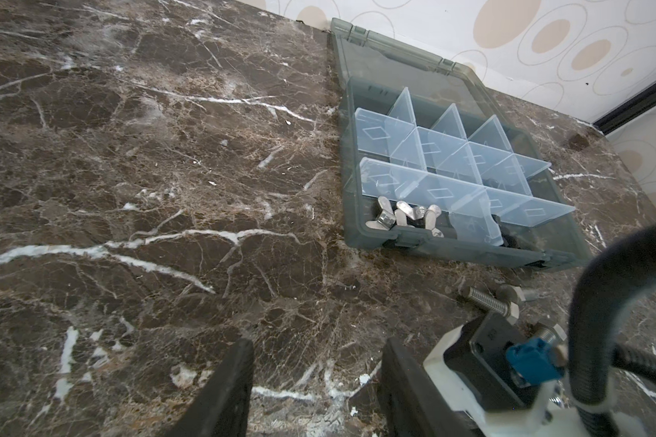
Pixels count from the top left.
Does the grey organiser box at pixel 467,252 appear on the right-hand side relative to the gripper? Yes or no?
Answer: yes
Tell me the along-axis distance from the gripper's tips to the grey organiser box at pixel 467,252. Report lengths in cm.
Answer: In the pointing direction, the distance still to close between the jaws and the grey organiser box at pixel 467,252 is 14.9 centimeters.
